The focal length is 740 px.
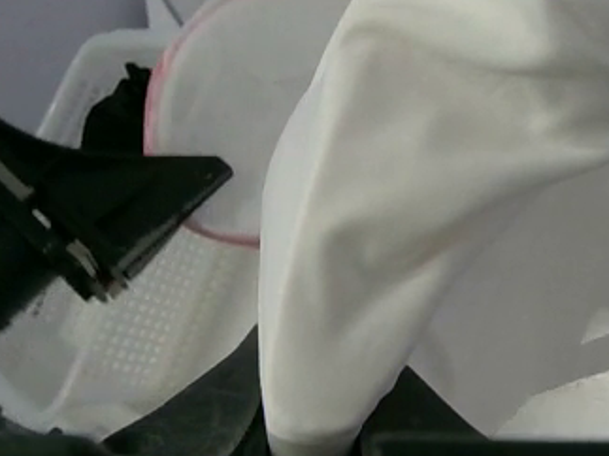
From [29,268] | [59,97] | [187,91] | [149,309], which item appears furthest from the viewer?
[59,97]

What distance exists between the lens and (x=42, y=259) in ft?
1.167

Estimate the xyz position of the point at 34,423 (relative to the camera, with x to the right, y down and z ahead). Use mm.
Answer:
(-210, 153, 595)

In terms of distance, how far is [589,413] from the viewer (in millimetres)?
409

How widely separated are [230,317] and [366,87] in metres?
0.562

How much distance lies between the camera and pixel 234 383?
95 millimetres

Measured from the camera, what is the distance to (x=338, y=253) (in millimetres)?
91

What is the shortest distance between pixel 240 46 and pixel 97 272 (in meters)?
0.138

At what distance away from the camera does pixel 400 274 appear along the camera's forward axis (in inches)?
3.67

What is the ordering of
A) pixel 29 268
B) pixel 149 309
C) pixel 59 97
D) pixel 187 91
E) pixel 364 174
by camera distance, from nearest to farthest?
1. pixel 364 174
2. pixel 29 268
3. pixel 187 91
4. pixel 149 309
5. pixel 59 97

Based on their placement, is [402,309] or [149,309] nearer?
[402,309]

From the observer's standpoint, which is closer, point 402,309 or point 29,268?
point 402,309

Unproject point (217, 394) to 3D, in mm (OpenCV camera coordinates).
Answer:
(-10, 20, 92)

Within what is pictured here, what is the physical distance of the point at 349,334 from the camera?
91 millimetres

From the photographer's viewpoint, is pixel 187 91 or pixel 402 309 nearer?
pixel 402 309

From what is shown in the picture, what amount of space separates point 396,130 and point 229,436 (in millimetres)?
41

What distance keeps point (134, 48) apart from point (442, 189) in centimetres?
68.1

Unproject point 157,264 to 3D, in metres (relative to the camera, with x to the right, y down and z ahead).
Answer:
(-0.123, 0.031, 0.632)

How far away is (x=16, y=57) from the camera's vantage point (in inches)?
34.15

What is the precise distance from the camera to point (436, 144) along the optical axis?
0.091m

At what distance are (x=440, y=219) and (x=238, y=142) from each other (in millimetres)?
314

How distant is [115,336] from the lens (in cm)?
61.3
